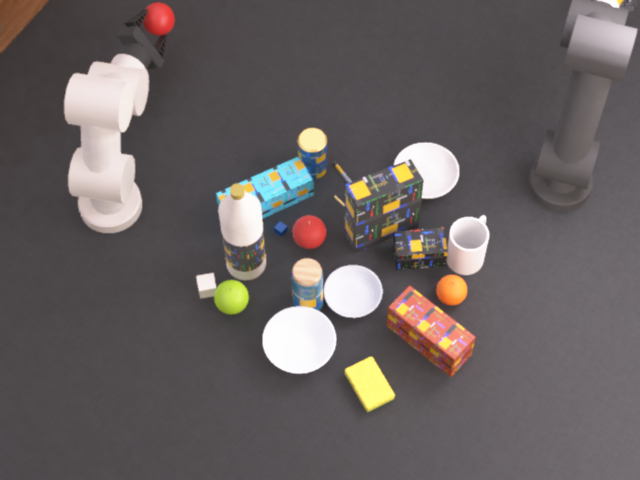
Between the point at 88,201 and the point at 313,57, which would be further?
the point at 313,57

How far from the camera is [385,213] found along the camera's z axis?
2.747 m

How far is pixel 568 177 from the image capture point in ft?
9.163

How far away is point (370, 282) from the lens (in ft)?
9.166

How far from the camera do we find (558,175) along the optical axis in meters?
2.798

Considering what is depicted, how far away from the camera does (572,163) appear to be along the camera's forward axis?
2.773 m

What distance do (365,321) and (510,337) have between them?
1.033 ft

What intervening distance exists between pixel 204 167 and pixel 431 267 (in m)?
0.582

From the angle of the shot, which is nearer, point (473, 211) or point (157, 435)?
point (157, 435)

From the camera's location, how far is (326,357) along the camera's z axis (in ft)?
8.821

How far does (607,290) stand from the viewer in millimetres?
2793

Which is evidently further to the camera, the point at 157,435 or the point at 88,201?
the point at 88,201

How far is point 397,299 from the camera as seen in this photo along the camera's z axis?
2684 mm

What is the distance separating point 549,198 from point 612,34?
501 millimetres

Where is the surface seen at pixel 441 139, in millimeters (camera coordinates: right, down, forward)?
(287, -237, 2992)

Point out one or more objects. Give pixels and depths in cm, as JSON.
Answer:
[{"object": "box", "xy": [382, 205], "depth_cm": 271.0}, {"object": "sponge", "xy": [369, 384], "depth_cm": 266.1}]

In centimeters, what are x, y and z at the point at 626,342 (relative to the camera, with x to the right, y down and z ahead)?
(66.0, 22.1, 273.1)

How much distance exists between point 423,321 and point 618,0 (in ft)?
2.909
